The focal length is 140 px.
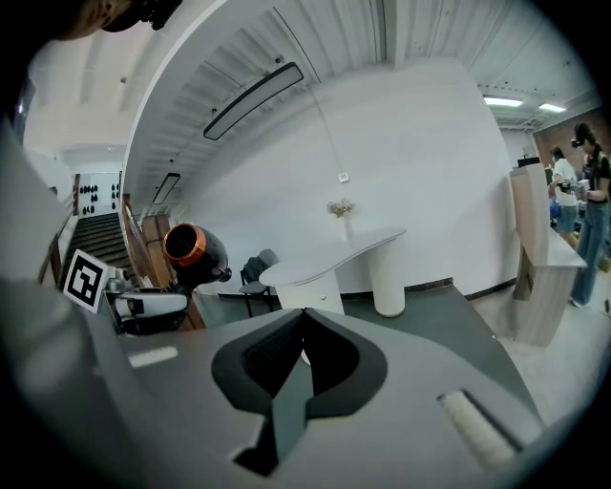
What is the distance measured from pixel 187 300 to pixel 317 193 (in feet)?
4.852

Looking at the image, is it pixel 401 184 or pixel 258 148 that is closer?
pixel 401 184

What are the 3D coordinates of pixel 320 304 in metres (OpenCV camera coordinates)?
(0.085, 0.368, 0.800)

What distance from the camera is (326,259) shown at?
2.853 feet

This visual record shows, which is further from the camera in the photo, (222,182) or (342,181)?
(222,182)

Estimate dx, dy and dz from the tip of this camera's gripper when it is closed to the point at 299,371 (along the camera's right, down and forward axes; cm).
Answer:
(-4.2, 92.8, 76.6)

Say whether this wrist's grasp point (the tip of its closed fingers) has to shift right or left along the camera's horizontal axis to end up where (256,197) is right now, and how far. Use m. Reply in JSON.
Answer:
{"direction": "left", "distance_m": 0.651}

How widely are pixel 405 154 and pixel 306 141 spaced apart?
1.020 m

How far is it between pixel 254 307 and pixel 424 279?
2.333 m

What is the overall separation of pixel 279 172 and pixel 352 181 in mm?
868

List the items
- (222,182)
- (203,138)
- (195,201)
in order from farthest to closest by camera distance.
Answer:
(195,201)
(222,182)
(203,138)

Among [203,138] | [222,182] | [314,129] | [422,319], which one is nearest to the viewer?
[422,319]

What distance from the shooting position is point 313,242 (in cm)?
163.4

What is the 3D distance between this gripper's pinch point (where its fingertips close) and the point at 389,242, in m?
1.141

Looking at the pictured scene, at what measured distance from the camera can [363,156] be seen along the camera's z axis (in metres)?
1.234

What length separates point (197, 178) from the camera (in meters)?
2.324

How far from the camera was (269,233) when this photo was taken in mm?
1852

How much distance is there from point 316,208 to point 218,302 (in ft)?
9.131

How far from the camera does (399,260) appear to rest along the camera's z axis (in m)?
1.083

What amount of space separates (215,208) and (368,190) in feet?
7.722

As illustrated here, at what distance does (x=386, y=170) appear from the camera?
3.882 ft

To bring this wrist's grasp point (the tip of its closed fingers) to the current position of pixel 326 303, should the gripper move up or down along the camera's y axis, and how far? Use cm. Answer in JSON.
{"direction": "down", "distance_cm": 31.6}

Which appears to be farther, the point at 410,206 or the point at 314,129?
the point at 314,129

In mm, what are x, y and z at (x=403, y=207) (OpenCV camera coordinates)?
(919, -316, 1192)

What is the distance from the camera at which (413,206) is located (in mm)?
1151

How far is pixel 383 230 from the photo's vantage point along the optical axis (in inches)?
47.36

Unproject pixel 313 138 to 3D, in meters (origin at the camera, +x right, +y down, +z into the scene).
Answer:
(0.085, -1.124, 1.375)
